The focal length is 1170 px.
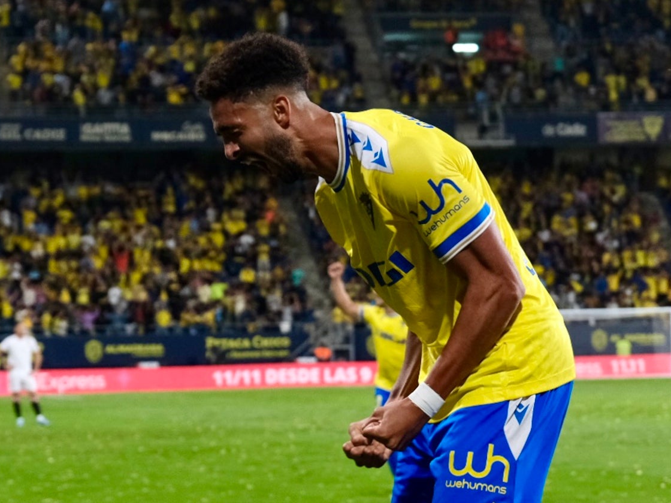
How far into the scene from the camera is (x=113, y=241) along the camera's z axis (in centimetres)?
3125

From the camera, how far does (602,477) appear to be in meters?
13.0

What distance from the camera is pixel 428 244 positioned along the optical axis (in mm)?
3525

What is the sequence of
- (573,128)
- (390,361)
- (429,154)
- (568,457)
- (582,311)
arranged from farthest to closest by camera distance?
(573,128), (582,311), (568,457), (390,361), (429,154)

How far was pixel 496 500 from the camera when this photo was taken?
144 inches

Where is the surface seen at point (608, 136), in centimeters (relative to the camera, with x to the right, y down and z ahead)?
(831, -349, 3550)

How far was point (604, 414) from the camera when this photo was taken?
20.4 metres

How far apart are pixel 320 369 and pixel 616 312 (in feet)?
24.7

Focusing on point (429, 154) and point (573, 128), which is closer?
point (429, 154)

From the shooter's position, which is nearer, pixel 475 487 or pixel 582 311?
pixel 475 487

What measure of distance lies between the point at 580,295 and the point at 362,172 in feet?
96.7

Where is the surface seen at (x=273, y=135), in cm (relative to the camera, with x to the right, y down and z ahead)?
(-19, -35, 355)

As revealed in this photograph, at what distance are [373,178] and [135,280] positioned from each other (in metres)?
27.0

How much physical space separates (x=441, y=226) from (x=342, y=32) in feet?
111

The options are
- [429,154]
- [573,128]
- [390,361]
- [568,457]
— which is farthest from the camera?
[573,128]

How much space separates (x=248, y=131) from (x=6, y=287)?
26.8 metres

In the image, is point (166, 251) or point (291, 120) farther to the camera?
point (166, 251)

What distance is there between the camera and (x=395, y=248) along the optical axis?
3711 mm

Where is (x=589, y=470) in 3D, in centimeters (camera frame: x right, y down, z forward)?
(295, 255, 1358)

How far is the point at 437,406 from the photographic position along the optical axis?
139 inches

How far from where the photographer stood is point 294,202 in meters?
35.0

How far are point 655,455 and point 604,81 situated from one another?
77.3ft

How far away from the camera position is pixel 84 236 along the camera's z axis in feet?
103
